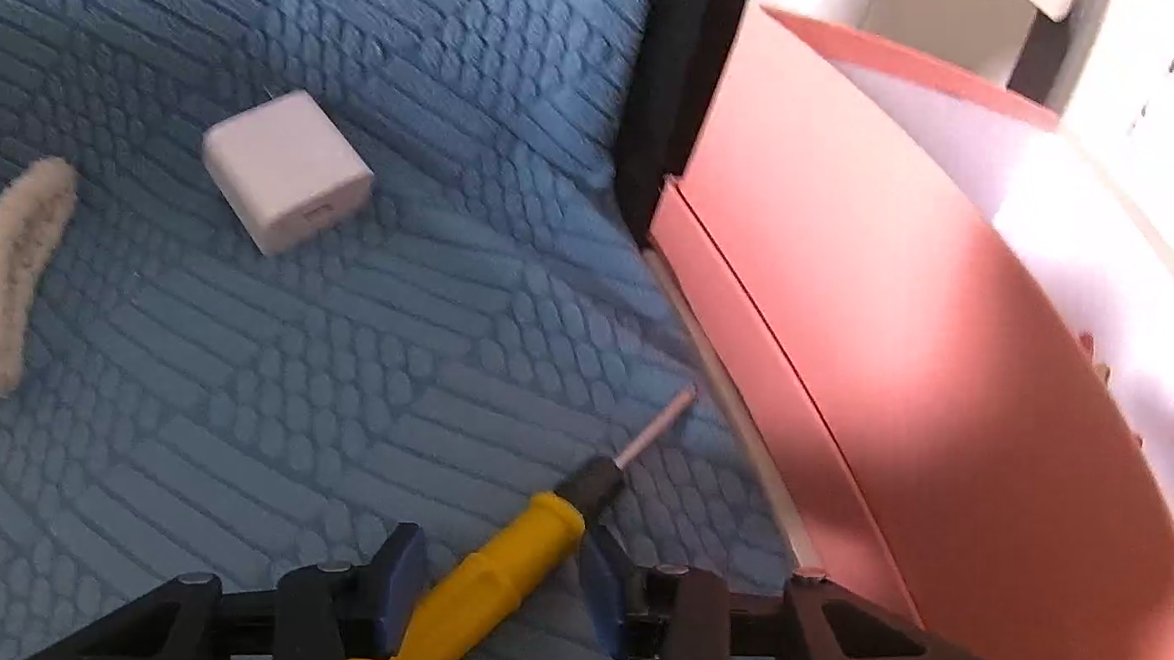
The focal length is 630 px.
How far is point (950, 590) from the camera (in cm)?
13.8
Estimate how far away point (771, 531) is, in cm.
19.0
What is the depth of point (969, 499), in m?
0.132
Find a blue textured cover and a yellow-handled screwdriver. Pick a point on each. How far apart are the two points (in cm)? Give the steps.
Blue textured cover: pixel (223, 409), depth ≈ 18.2 cm
Yellow-handled screwdriver: pixel (502, 571), depth ≈ 14.2 cm
Gap across the image ≈ 9.4 cm
Depth gap = 18.2 - 14.2 = 4.0 cm
Straight-line distance = √(gap across the image² + depth gap²) = √(9.4² + 4.0²) = 10.2 cm
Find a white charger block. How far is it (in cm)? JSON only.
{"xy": [279, 160], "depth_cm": 20.9}
